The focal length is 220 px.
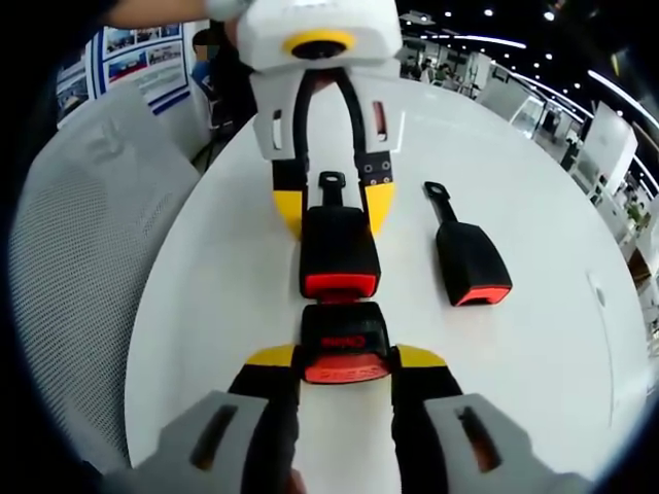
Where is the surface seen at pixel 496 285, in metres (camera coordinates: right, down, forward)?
(0.120, 0.025, 0.131)

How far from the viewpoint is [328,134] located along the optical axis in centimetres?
31.9

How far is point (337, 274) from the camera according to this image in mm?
131

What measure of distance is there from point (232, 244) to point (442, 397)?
0.186 m

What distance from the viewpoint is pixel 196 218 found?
19.5cm

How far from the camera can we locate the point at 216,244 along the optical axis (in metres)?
0.177

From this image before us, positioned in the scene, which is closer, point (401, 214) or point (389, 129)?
point (389, 129)

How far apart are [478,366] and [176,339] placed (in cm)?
22.8

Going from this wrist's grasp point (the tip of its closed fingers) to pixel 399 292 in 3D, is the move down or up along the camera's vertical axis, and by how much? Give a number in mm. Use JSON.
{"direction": "up", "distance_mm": 32}

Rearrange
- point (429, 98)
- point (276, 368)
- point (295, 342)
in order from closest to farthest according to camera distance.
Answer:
point (276, 368) < point (295, 342) < point (429, 98)

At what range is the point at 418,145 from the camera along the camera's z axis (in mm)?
319

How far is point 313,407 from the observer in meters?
0.108

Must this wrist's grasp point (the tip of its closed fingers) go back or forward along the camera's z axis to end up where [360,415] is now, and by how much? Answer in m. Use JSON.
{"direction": "back", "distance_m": 0.020}

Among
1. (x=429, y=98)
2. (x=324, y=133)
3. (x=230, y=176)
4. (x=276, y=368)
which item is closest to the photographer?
(x=276, y=368)

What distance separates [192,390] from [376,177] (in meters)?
0.197

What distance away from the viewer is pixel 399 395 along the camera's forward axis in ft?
0.241

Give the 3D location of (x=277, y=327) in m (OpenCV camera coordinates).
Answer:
(-0.041, 0.051, 0.138)

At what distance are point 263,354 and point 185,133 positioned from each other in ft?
7.259

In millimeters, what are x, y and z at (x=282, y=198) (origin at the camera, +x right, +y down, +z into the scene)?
(-40, -39, 150)

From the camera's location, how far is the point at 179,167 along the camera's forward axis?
210mm

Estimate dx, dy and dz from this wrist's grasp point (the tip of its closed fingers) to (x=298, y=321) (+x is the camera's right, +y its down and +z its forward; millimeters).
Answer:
(-31, -15, 16)

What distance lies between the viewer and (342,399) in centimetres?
11.2

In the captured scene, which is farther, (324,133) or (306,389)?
(324,133)

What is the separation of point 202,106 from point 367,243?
7.382 feet

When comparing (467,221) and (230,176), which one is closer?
(467,221)

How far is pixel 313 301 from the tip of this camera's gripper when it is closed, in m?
0.044

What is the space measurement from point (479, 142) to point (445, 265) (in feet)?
1.437
